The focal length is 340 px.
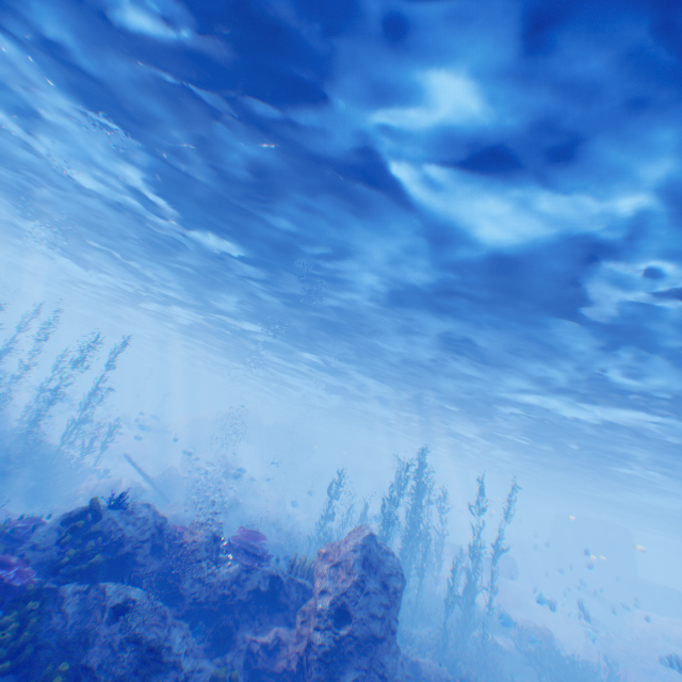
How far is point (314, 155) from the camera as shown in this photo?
879 centimetres

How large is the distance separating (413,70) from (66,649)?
11.8 meters

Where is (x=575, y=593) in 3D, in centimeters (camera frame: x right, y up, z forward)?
(2528, -2711, 3669)

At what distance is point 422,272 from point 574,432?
16823mm

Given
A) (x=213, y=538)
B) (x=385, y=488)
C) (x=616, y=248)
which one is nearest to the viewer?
(x=616, y=248)

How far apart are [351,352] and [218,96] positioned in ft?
51.0

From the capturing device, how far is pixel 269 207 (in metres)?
11.4

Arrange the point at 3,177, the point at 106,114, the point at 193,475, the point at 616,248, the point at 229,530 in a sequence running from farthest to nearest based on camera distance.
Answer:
the point at 193,475 → the point at 3,177 → the point at 229,530 → the point at 106,114 → the point at 616,248

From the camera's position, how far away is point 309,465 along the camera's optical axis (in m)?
46.8

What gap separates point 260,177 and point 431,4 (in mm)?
6182

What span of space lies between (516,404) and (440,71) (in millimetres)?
18457

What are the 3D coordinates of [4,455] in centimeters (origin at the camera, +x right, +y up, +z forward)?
(-1741, -593, 1766)

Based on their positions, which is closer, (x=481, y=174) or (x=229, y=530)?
(x=481, y=174)

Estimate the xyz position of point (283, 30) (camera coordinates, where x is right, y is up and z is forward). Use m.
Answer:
(-1.07, 5.86, 6.43)

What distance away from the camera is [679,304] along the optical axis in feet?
29.9

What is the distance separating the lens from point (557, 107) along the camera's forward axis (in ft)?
19.8

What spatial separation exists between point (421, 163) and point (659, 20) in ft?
13.5

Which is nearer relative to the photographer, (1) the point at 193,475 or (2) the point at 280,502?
(1) the point at 193,475

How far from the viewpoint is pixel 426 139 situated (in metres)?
7.39

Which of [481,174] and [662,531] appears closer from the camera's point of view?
[481,174]

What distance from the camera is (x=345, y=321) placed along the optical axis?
17672mm

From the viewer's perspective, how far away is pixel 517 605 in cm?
2658

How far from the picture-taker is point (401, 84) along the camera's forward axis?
658cm
